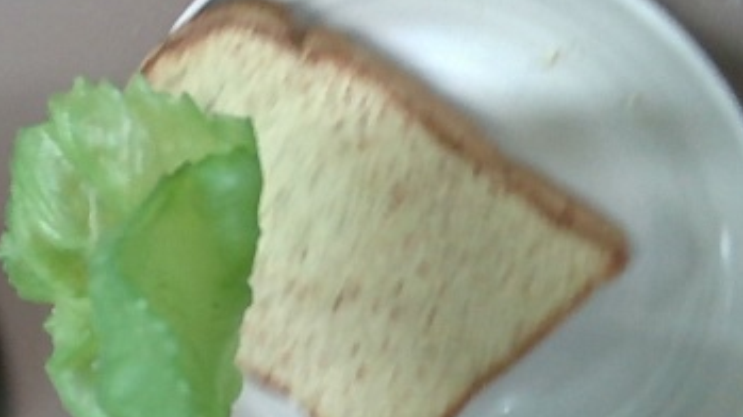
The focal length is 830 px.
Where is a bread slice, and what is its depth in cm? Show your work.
Pixel: (399, 260)
Edge pixels: (150, 57), (509, 364)
Size in pixels = sqrt((509 - 150)**2 + (364 - 57)**2) = 472 px
Actual size ~ 13.8 cm
Distance from the camera = focal length * actual size / size in pixels = 830 * 13.8 / 472 = 24.3 cm
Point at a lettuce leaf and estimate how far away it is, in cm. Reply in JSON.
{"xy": [137, 269], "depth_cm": 13.1}
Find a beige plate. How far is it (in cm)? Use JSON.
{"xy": [686, 324], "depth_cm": 22.3}
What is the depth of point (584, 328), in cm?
24.1
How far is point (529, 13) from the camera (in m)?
0.219
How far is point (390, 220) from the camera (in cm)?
23.6
